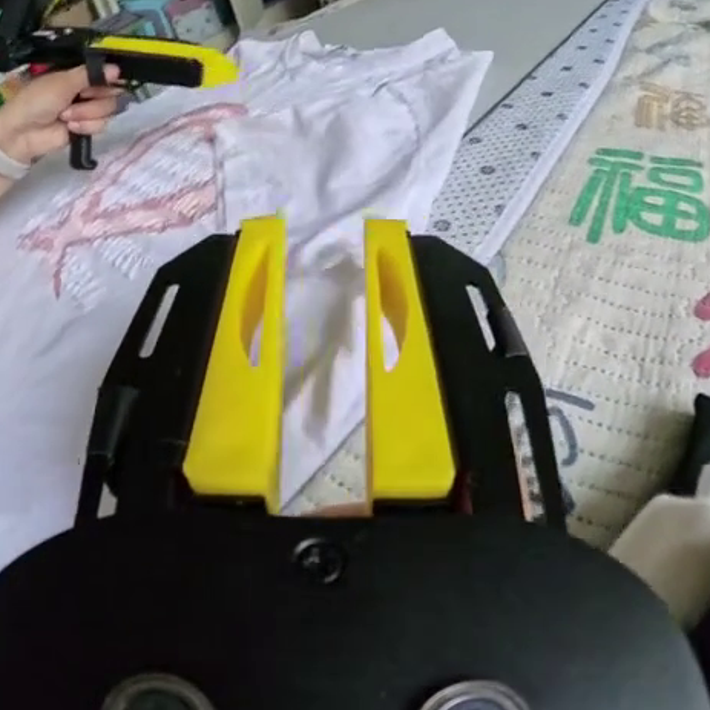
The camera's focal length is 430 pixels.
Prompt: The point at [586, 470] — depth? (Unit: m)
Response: 0.205 metres.

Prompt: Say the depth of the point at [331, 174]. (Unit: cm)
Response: It's roughly 35.1 centimetres from the lens.

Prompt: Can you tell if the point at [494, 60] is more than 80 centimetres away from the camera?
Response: No

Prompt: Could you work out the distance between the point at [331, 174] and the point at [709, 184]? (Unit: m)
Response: That's roughly 0.328 metres.

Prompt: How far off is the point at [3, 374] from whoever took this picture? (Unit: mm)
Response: The point at [3, 374] sits about 296 millimetres away.

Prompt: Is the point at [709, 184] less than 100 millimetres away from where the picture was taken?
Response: No

